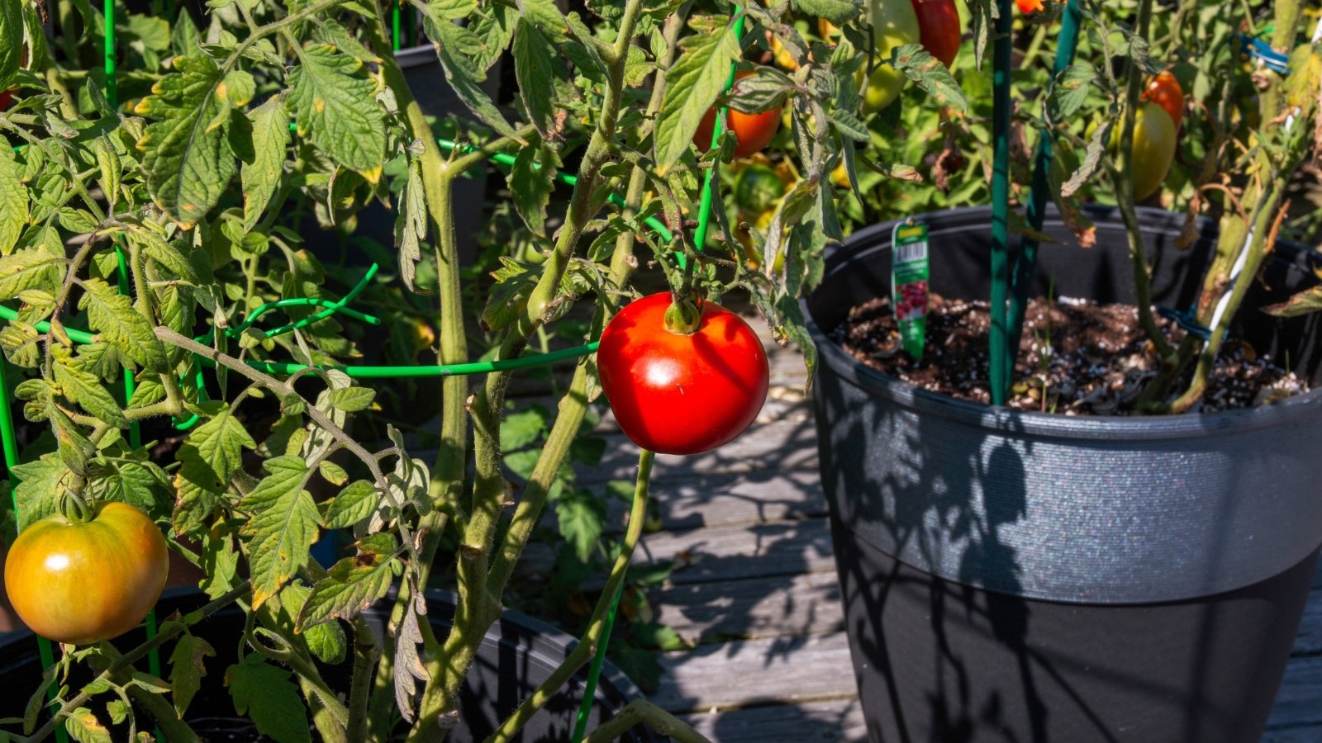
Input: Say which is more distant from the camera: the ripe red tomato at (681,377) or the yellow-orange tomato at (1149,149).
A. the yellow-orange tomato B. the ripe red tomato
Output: A. the yellow-orange tomato
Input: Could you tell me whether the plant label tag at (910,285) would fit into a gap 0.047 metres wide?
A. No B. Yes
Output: B. Yes
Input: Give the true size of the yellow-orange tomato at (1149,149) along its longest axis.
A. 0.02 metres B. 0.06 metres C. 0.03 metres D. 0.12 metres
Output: B. 0.06 metres
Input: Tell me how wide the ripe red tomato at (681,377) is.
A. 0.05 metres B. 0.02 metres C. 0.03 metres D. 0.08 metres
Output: D. 0.08 metres
